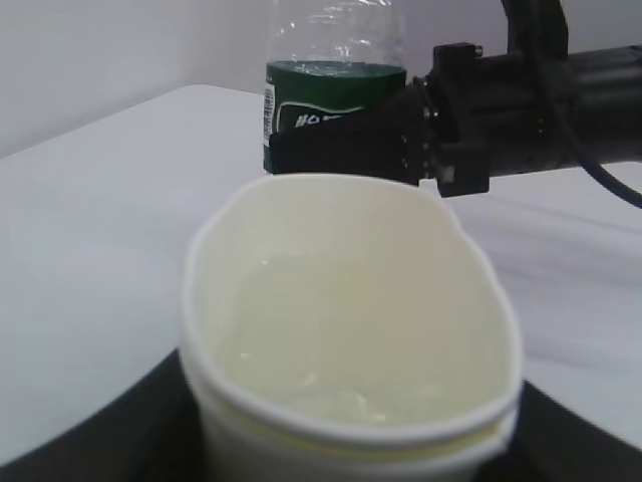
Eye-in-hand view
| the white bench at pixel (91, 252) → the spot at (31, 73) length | 21.7 cm |
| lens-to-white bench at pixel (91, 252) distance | 30.8 cm |
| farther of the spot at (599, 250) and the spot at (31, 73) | the spot at (31, 73) |
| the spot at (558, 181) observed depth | 45.9 cm |
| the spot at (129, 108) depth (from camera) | 54.7 cm |
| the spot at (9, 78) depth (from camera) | 40.9 cm |
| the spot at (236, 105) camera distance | 57.5 cm |
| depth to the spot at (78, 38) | 46.5 cm |
